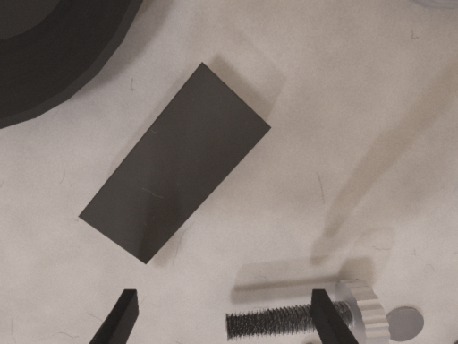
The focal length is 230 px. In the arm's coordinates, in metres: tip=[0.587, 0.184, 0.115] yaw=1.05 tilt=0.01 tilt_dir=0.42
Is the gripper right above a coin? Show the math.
Coin: at (404, 323)
Spot straight below the gripper: (224, 268)
Gap right in the image ≈ 0.099 m
Gap up in the image ≈ -0.034 m
Image right, in the arm's axes = (cos(yaw), sin(yaw)) = (cos(1.05), sin(1.05)) = (0.498, 0.867)
Image up, in the arm's axes = (-sin(yaw), cos(yaw)) = (-0.867, 0.498)
Move = gap right * image right + gap up * image up = 0.099 * (0.498, 0.867) + (-0.034) * (-0.867, 0.498) = (0.079, 0.069) m
New position = tip + move = (0.587, 0.184) + (0.079, 0.069) = (0.666, 0.253) m
Distance to move = sqrt(0.079^2 + 0.069^2) = 0.105 m
Lined up (within 0.02 m)? 0.105 >= 0.02, so no
